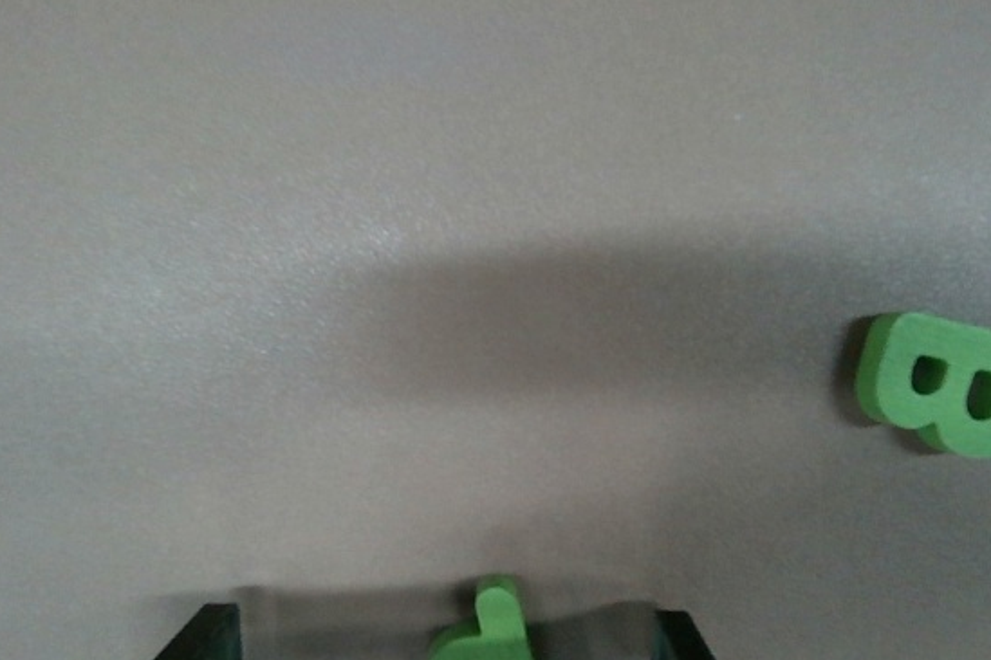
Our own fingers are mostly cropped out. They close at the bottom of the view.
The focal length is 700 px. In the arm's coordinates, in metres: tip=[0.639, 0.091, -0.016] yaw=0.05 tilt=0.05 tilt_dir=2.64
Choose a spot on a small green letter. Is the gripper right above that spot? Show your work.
Small green letter: at (952, 381)
Where the gripper would land: (447, 643)
Error right in the image: about 0.102 m
Error up in the image: about 0.061 m
Image right, in the arm's axes = (cos(yaw), sin(yaw)) = (cos(0.05), sin(0.05)) = (0.999, 0.050)
Image up, in the arm's axes = (-sin(yaw), cos(yaw)) = (-0.050, 0.999)
Move = error right * image right + error up * image up = 0.102 * (0.999, 0.050) + 0.061 * (-0.050, 0.999) = (0.099, 0.066) m
Target = tip + move = (0.639, 0.091) + (0.099, 0.066) = (0.738, 0.157) m
Distance to move = sqrt(0.099^2 + 0.066^2) = 0.119 m
Lined up (within 0.02 m)? 0.119 >= 0.02, so no
